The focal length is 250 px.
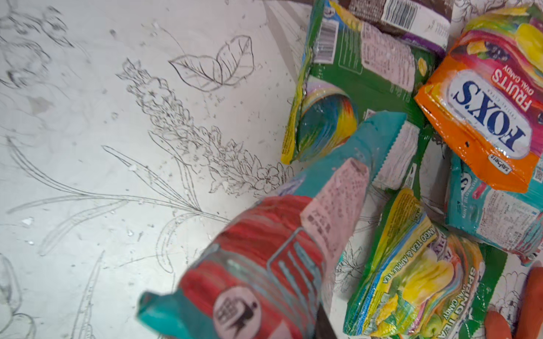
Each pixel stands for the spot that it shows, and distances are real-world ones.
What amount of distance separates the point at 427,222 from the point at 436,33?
162mm

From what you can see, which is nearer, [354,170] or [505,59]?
[354,170]

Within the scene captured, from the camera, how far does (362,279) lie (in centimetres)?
22.4

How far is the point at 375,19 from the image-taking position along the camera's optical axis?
0.219 meters

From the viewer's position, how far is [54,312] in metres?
0.184

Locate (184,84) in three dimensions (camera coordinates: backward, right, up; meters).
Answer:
(-0.197, -0.067, 0.062)

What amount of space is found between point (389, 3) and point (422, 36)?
0.139 feet

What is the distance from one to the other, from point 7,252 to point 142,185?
0.310 ft

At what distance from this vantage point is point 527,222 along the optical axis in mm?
259

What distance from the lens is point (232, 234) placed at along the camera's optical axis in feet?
0.236

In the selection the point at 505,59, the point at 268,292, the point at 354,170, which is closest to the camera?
the point at 268,292

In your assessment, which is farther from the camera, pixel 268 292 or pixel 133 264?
pixel 133 264

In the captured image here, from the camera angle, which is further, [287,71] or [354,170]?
[287,71]

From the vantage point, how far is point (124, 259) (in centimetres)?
19.3

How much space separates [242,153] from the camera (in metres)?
0.211

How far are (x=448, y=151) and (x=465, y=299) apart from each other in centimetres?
13.9

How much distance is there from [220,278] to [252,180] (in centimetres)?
15.5

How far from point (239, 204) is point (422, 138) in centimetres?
18.9

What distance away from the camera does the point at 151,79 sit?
0.191 metres

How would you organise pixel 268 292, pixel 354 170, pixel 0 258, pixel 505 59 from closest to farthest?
1. pixel 268 292
2. pixel 354 170
3. pixel 0 258
4. pixel 505 59

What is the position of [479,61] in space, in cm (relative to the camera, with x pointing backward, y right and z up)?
(-21.6, 18.2, 8.8)

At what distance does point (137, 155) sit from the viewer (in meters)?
0.192

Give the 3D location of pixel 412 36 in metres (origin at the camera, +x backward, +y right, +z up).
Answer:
(-0.229, 0.129, 0.114)
